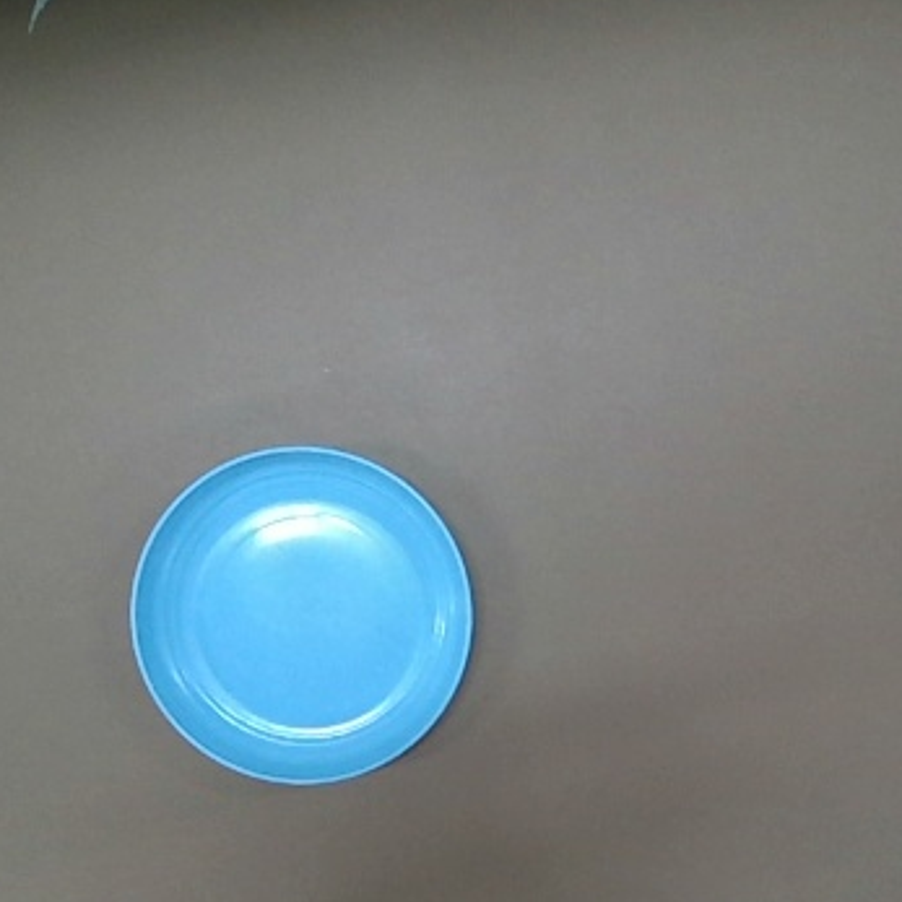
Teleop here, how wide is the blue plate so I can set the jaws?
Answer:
8 inches
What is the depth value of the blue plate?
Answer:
24 inches
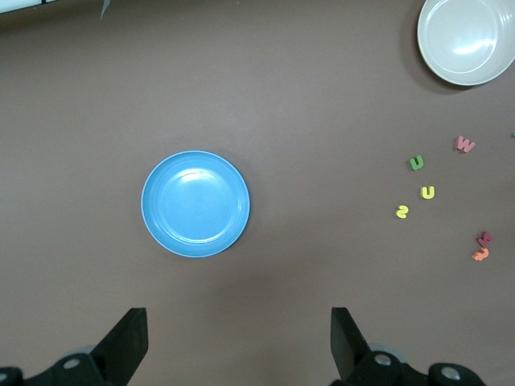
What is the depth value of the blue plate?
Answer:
23 inches
